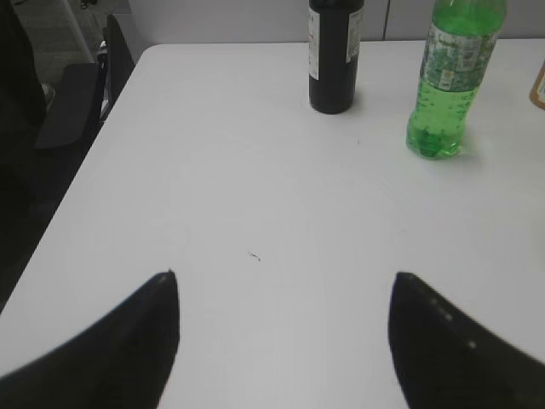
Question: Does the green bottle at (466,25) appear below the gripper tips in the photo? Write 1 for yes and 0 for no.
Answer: 0

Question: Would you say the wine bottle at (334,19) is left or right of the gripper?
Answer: right

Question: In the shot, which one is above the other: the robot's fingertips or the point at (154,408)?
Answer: the robot's fingertips

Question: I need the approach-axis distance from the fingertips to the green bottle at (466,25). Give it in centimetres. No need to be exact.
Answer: 27 centimetres

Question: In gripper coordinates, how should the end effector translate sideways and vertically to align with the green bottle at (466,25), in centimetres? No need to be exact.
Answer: right: 15 centimetres, up: 8 centimetres

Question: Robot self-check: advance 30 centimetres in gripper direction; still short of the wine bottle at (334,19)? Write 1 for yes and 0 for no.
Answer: 1

